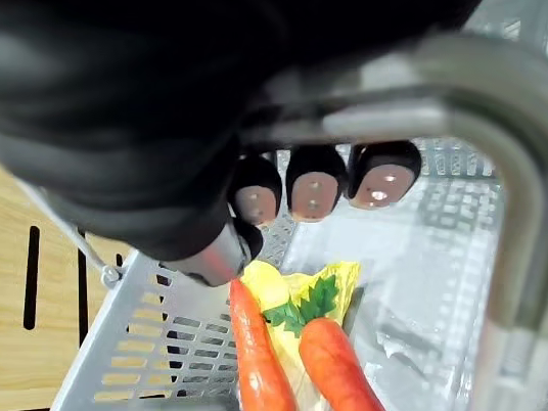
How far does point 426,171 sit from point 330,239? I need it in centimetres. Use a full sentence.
As the crow flies, point 330,239 to point 426,171 is 11.6 cm.

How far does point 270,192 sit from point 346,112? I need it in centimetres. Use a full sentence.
As the crow flies, point 346,112 to point 270,192 is 3.7 cm.

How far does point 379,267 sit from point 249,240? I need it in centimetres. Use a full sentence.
As the crow flies, point 249,240 to point 379,267 is 23.7 cm.

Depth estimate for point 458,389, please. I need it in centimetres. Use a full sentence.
Point 458,389 has a depth from the camera of 24.3 cm.

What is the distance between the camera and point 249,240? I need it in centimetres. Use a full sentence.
By my estimate, point 249,240 is 11.1 cm from the camera.

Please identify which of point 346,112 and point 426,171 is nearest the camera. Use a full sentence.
Of point 346,112 and point 426,171, the one in front from the camera's view is point 346,112.

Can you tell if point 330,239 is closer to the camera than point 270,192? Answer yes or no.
no

